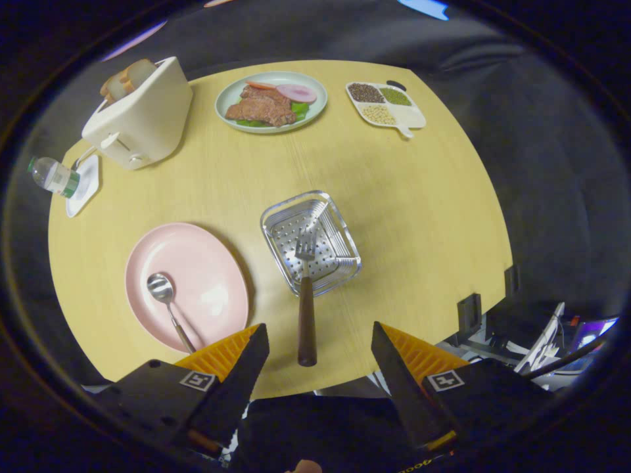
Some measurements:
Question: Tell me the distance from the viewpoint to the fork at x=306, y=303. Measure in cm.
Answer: 17.1

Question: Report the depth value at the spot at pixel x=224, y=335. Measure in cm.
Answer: 25.9

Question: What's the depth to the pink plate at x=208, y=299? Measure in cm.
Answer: 26.6

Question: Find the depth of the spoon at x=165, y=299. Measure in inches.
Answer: 9.7

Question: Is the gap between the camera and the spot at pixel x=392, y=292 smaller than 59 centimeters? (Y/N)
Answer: Y

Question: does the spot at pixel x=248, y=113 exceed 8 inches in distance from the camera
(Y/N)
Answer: Y

